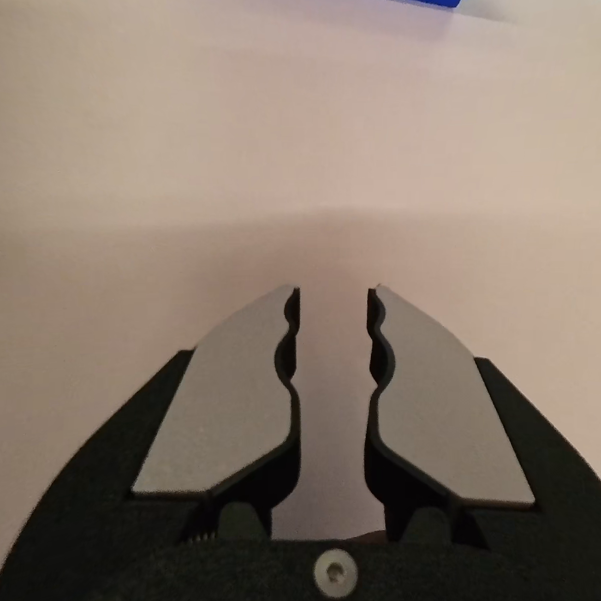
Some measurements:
From where the camera is, is point 467,459 the more distant one compared to the white tabletop at 226,110? True or false?
false
how far away is point 61,194 from the camera in this shot
Use centimeters. Digits only.
19.3
Point 83,151 — depth, in centimeters? Digits only.
20.8
So how far away from us is point 221,218 in this picture, in centimeters? Digits only.
20.5
Distance between point 467,459 and point 425,284 please
Use centimeters. Digits only.
16.0
Between the white tabletop at 226,110 and point 221,218, how far is it, in centimeters? Digits only.
8.6
